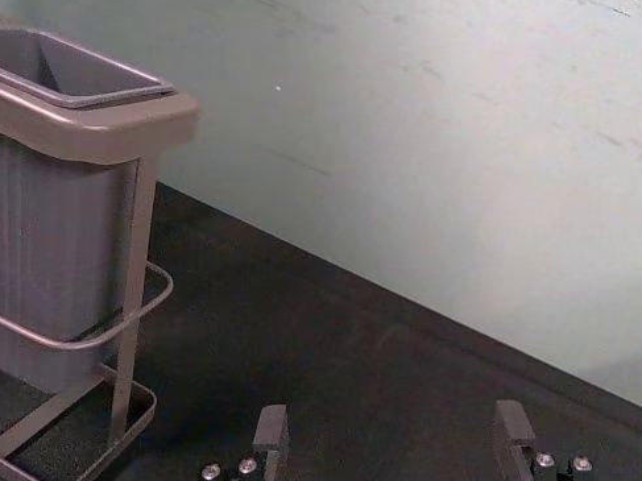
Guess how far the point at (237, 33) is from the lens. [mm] 716 mm from the camera.
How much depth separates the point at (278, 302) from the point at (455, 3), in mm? Something like 219 mm.
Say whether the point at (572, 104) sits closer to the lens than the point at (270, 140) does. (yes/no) yes
